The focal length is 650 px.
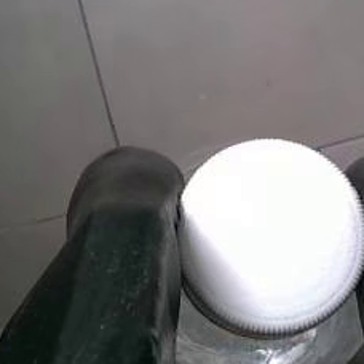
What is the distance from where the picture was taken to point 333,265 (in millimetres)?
82

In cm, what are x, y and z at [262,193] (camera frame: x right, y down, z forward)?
(1.1, 0.2, 8.6)

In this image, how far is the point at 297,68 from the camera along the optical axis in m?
0.634

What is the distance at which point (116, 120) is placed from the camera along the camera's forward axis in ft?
2.170

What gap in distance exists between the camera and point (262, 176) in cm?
8.8

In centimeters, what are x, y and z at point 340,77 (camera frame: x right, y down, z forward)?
(16.0, -10.4, 62.9)

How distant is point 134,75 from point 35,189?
0.157 meters

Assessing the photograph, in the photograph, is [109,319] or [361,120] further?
[361,120]

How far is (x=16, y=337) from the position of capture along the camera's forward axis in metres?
0.063

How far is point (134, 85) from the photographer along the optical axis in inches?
25.82

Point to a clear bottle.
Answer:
(264, 348)

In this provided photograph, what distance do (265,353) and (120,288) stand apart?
46mm

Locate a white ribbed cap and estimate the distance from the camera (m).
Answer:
[273,237], 0.084 m

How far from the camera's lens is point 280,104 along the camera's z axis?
639 mm

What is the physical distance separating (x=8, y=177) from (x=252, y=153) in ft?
2.038

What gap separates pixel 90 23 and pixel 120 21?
0.032 meters

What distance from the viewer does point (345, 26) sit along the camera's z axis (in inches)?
24.56
